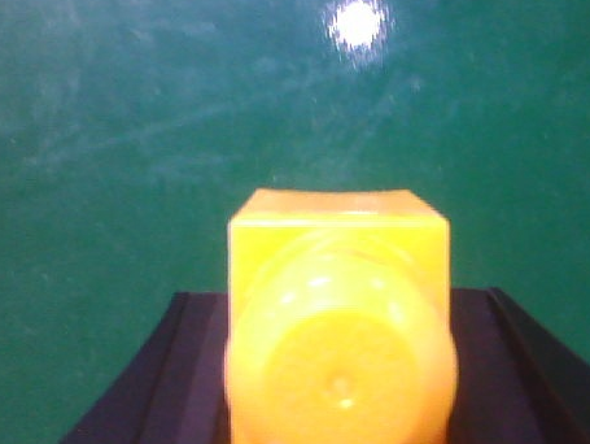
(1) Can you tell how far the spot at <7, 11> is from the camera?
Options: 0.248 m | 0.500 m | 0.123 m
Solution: 0.248 m
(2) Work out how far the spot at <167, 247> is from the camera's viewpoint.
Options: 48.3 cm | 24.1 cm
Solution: 24.1 cm
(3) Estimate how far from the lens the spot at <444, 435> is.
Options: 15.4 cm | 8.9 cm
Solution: 8.9 cm
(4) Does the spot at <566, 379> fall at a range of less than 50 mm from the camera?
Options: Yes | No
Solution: No
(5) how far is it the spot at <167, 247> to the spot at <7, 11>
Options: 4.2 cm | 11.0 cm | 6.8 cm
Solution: 11.0 cm
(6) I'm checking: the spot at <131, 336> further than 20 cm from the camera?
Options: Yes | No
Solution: Yes
